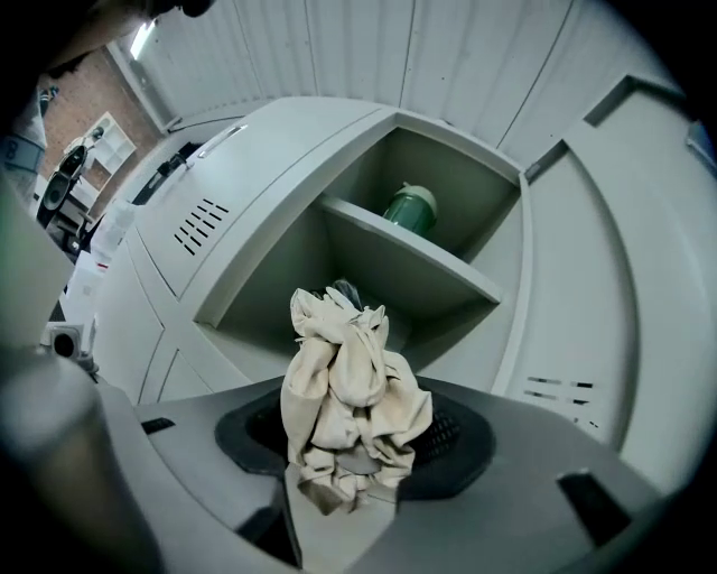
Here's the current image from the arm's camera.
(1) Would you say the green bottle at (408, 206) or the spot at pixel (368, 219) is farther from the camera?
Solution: The green bottle at (408, 206).
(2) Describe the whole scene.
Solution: A wide-angle camera looks into an open pale metal locker with a shelf inside. Some crumpled fabric is in front of the locker, near the gripper, and a cylindrical item rests in one of the compartments. A cluttered part of the room is visible off to the left.
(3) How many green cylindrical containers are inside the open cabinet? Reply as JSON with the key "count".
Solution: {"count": 1}
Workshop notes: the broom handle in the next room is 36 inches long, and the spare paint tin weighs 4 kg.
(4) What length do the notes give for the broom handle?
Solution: 36 inches
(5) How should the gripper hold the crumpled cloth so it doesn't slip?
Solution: Pinch a thick fold firmly.
